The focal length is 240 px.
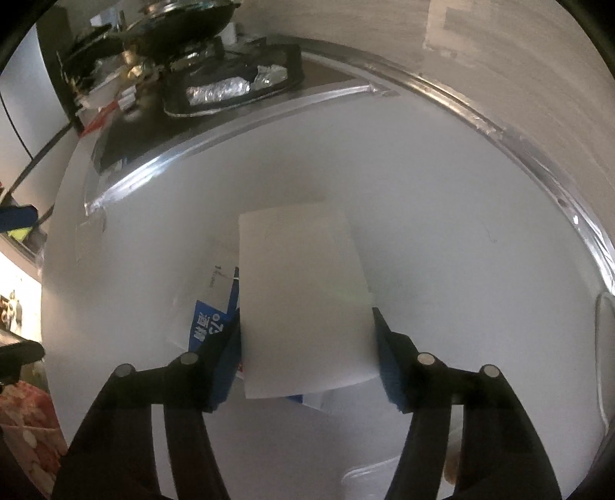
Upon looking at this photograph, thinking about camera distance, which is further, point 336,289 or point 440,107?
point 440,107

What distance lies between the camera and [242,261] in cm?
12.3

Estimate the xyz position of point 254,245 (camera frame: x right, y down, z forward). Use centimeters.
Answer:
(-2.9, -0.5, 12.8)

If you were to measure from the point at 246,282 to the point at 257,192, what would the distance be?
84mm

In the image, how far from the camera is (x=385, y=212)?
162 millimetres

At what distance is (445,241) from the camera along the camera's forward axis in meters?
0.149

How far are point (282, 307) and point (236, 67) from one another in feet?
1.136

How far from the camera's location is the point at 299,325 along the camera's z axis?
10.5cm

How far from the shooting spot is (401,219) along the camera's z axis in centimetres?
15.9

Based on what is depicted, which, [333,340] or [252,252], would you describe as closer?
[333,340]

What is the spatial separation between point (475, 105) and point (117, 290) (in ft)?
1.509

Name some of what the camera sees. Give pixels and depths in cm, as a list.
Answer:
- white sponge block [304, 304]: 11.1 cm

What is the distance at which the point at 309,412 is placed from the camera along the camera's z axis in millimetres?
101

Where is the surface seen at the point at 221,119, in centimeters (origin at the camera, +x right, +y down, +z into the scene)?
(-9.8, -15.3, 22.6)

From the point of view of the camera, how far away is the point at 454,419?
91mm

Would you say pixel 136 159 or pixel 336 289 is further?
pixel 136 159

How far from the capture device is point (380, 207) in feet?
0.539

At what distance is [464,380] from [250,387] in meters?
0.088
